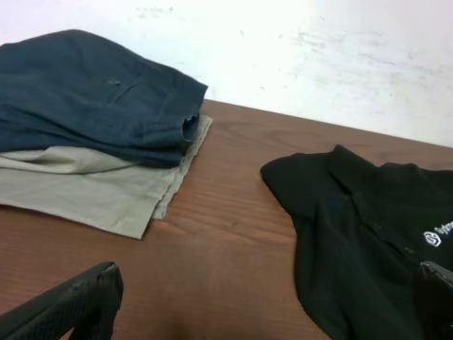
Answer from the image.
How far do I need to slide sideways to line up with the dark cloth at (64, 91)? Answer: left 8.7 inches
How much does the wrist need to advance for the fingertips to be even with the dark cloth at (64, 91)? Answer: 10.3 inches
